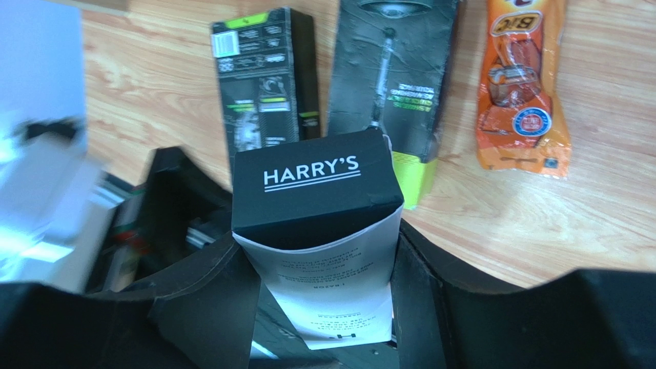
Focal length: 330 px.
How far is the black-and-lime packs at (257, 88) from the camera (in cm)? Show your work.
Actual size ~ 10.8 cm
Opposite edges: (219, 94), (317, 80)
Size in pixels = sqrt((317 - 219)**2 + (94 - 80)**2) = 99 px
Distance from the camera = focal length * actual size / size in pixels = 330 * 10.8 / 99 = 36.0 cm
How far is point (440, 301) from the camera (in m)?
0.07
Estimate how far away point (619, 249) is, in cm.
27.7
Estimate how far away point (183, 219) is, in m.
0.20
